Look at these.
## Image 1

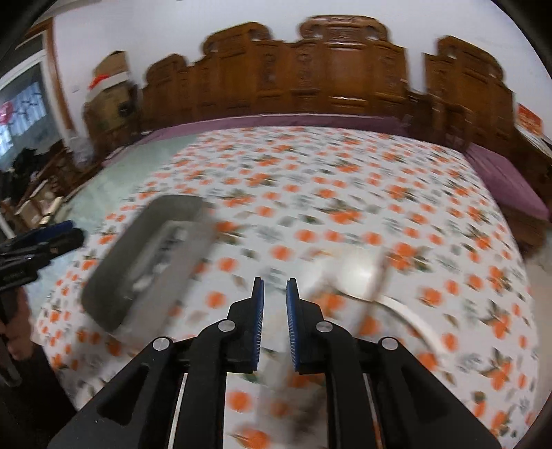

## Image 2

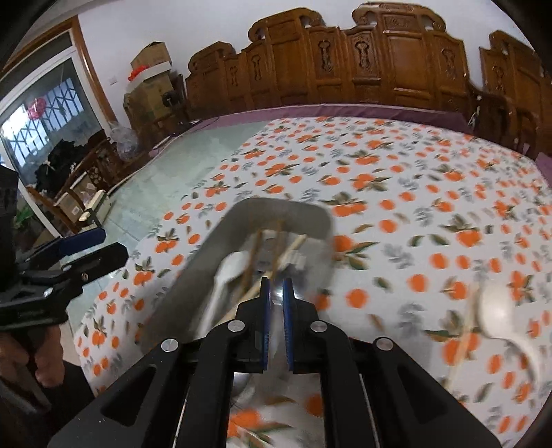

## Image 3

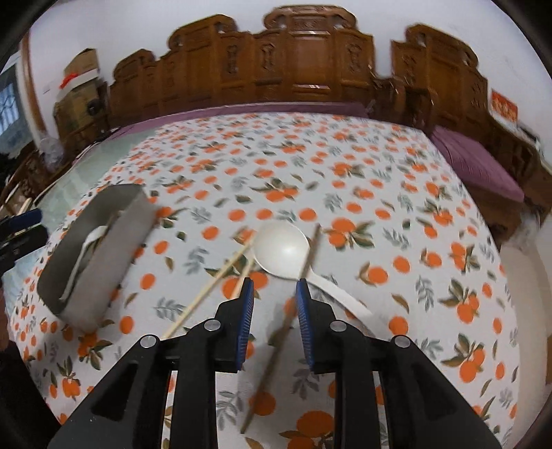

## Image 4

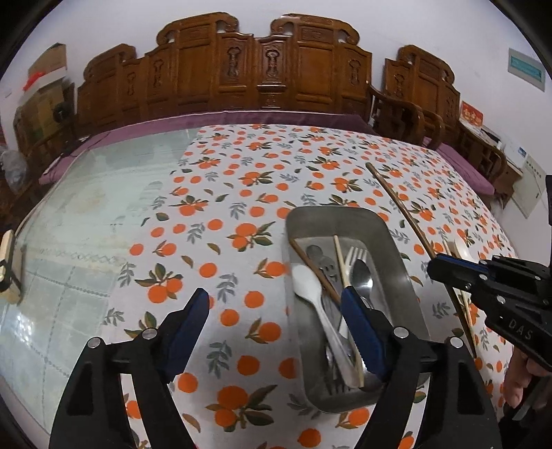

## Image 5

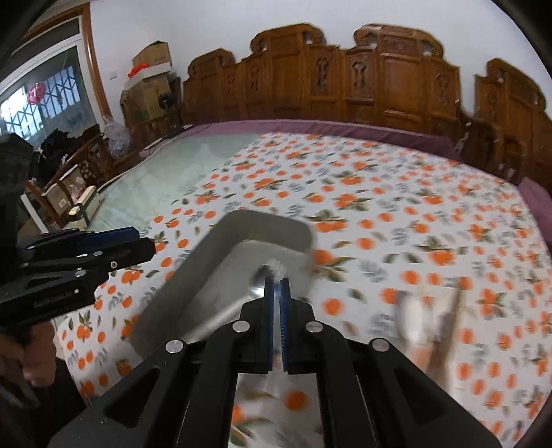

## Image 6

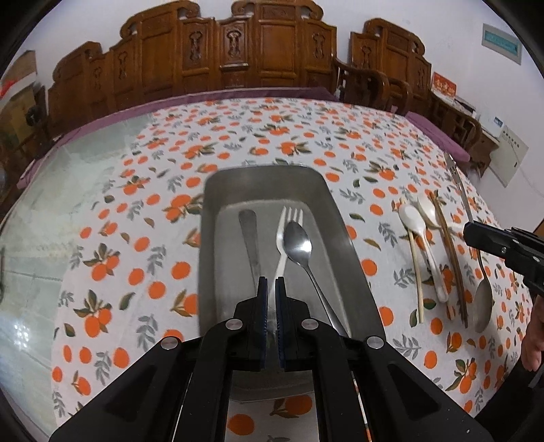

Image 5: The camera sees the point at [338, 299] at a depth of 21.7 cm.
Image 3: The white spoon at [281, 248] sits 20.6 cm from the camera.
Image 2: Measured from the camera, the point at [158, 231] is 35.9 cm away.
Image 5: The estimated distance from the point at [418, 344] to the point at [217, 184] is 45.1 cm.
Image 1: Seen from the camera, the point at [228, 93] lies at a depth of 117.5 cm.
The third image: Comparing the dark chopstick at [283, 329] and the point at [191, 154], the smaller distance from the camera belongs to the dark chopstick at [283, 329].
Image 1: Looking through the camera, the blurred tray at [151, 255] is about 28.2 cm away.
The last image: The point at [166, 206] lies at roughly 25.0 cm from the camera.
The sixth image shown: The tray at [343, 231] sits 17.3 cm from the camera.
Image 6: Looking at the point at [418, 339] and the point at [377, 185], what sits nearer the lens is the point at [418, 339].
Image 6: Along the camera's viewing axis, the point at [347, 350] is 6.9 cm out.
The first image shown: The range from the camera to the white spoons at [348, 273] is 20.8 cm.
